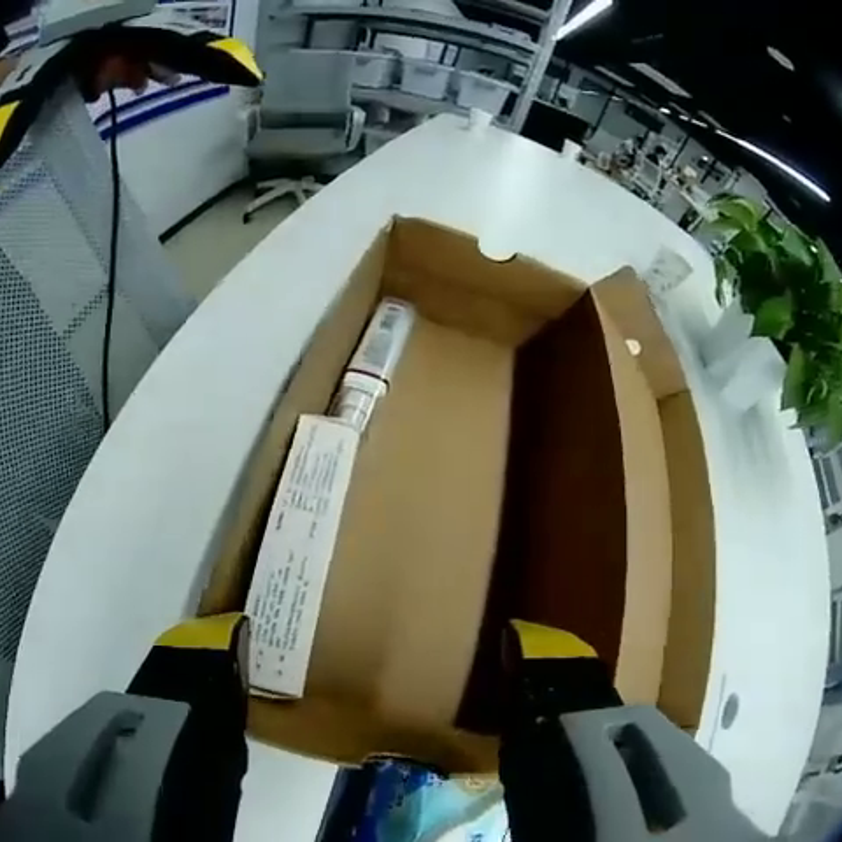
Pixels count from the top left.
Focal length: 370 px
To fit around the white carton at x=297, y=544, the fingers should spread 0.027 m.
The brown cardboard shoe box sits 0.226 m from the camera.
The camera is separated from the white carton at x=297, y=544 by 0.135 m.
